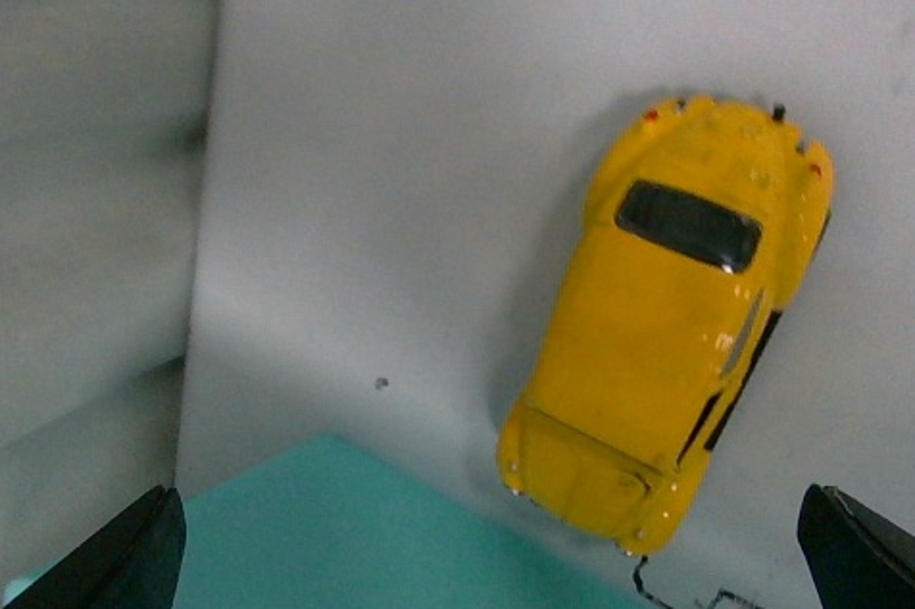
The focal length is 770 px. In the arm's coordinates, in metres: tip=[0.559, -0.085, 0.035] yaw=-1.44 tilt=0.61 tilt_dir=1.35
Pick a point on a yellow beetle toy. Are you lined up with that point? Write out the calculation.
Yellow beetle toy: at (669, 319)
Spot straight below the gripper: (621, 361)
Error right in the image ≈ 0.007 m
Error up in the image ≈ 0.009 m
Image right, in the arm's axes = (cos(yaw), sin(yaw)) = (cos(-1.44), sin(-1.44)) = (0.130, -0.991)
Image up, in the arm's axes = (-sin(yaw), cos(yaw)) = (0.991, 0.130)
Move = error right * image right + error up * image up = 0.007 * (0.130, -0.991) + 0.009 * (0.991, 0.130) = (0.010, -0.006) m
Target = tip + move = (0.559, -0.085) + (0.010, -0.006) = (0.569, -0.091) m
Length of the move = sqrt(0.010^2 + (-0.006)^2) = 0.012 m
Lined up (within 0.02 m)? 0.012 < 0.02, so yes
